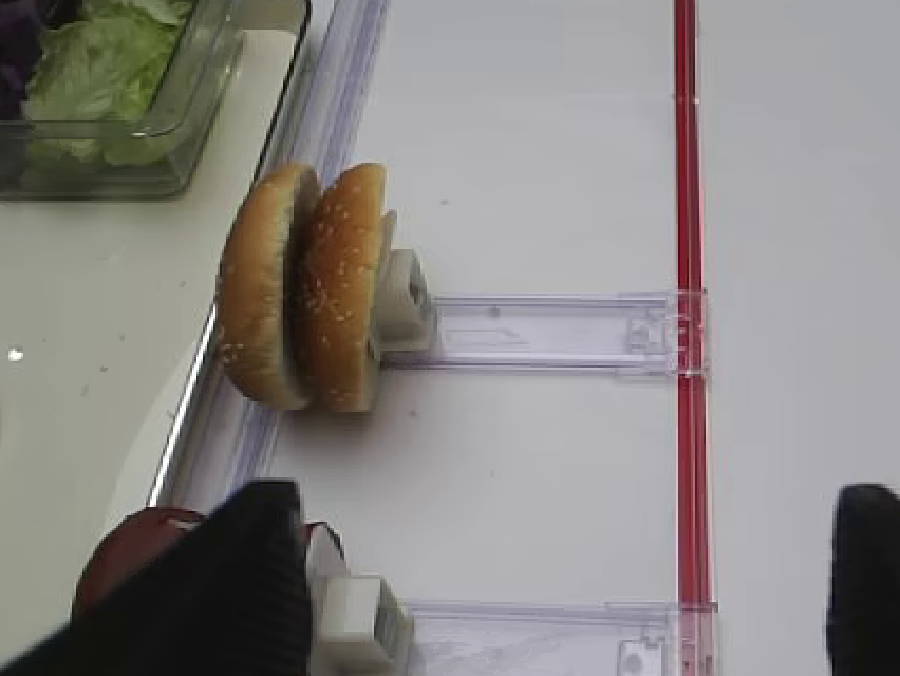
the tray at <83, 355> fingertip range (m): 0.35
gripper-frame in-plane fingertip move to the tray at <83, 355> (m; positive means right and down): (-0.19, 0.11)
